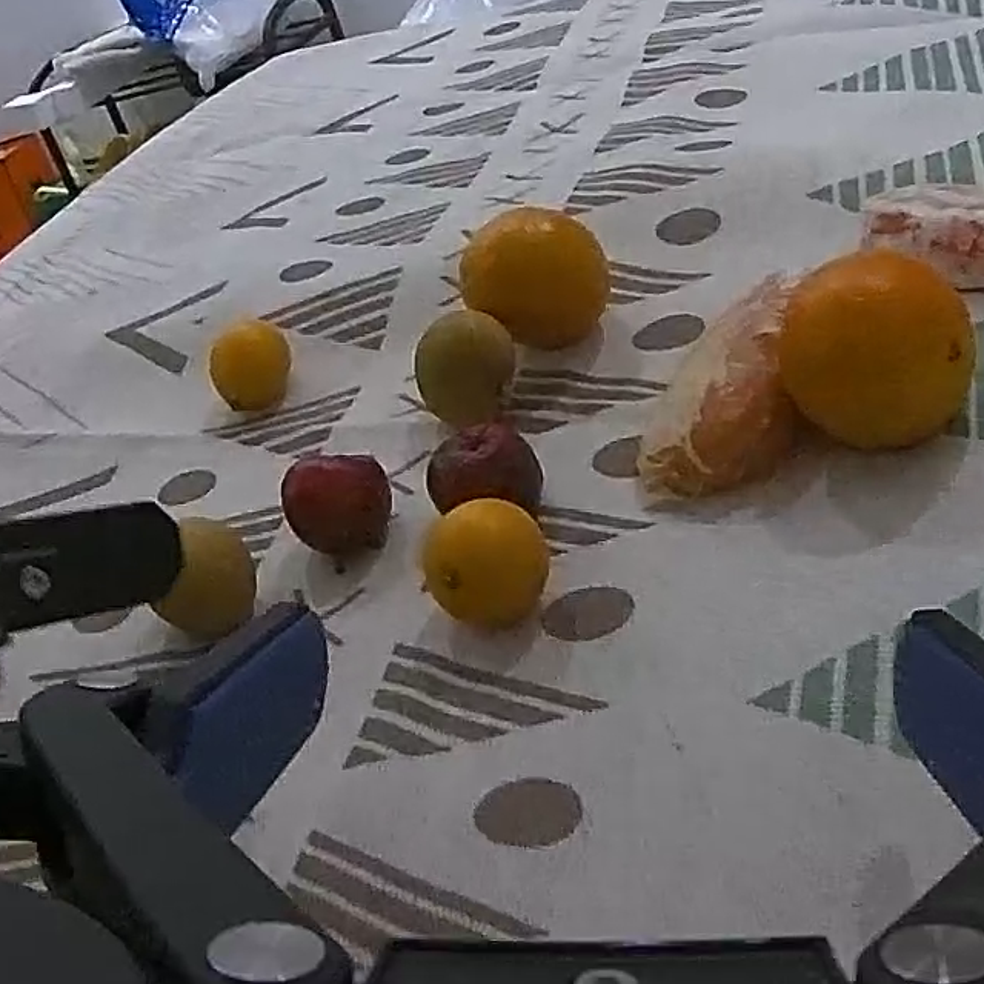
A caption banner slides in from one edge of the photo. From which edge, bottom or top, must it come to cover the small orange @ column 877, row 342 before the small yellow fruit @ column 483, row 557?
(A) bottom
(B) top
B
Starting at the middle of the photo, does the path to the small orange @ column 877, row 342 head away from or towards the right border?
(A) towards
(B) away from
A
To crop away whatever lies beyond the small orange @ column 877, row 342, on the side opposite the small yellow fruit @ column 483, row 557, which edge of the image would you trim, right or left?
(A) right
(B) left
A
